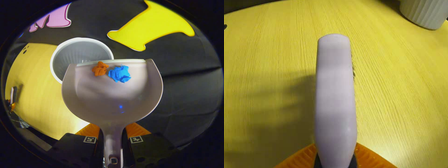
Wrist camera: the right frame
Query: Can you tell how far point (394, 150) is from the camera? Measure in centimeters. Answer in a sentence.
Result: From where the picture was taken, point (394, 150) is about 19.6 cm away.
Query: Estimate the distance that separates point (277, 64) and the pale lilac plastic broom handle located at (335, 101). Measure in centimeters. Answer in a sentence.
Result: The 3D distance between point (277, 64) and the pale lilac plastic broom handle located at (335, 101) comes to 20.2 cm.
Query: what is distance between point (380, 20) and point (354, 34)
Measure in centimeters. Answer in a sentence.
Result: The direct distance between point (380, 20) and point (354, 34) works out to 12.5 cm.
